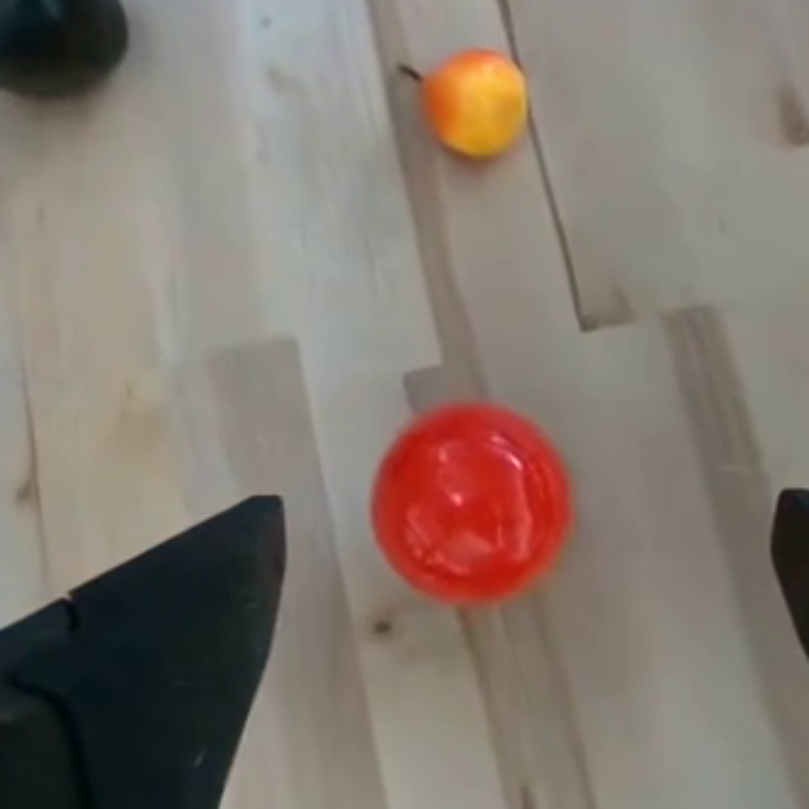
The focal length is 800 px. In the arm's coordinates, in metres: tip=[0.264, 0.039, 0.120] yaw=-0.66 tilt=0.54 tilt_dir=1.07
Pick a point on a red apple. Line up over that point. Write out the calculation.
Red apple: at (471, 501)
Spot straight below the gripper: (551, 540)
Gap right in the image ≈ -0.020 m
Gap up in the image ≈ 0.010 m
Image right, in the arm's axes = (cos(yaw), sin(yaw)) = (cos(-0.66), sin(-0.66)) = (0.790, -0.613)
Image up, in the arm's axes = (-sin(yaw), cos(yaw)) = (0.613, 0.790)
Move = gap right × image right + gap up × image up = -0.020 × (0.790, -0.613) + 0.010 × (0.613, 0.790) = (-0.010, 0.020) m
Target = tip + move = (0.264, 0.039) + (-0.010, 0.020) = (0.254, 0.059) m
Length of the move = √((-0.010)² + 0.020²) = 0.022 m
Already lined up (within 0.02 m)? 0.022 ≥ 0.02, so no
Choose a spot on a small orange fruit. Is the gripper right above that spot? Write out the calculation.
Small orange fruit: at (476, 104)
Spot straight below the gripper: (551, 540)
Gap right in the image ≈ -0.020 m
Gap up in the image ≈ 0.126 m
Image right, in the arm's axes = (cos(yaw), sin(yaw)) = (cos(-0.66), sin(-0.66)) = (0.790, -0.613)
Image up, in the arm's axes = (-sin(yaw), cos(yaw)) = (0.613, 0.790)
Move = gap right × image right + gap up × image up = -0.020 × (0.790, -0.613) + 0.126 × (0.613, 0.790) = (0.061, 0.112) m
Target = tip + move = (0.264, 0.039) + (0.061, 0.112) = (0.325, 0.151) m
Length of the move = √(0.061² + 0.112²) = 0.128 m
Lined up (within 0.02 m)? 0.128 ≥ 0.02, so no
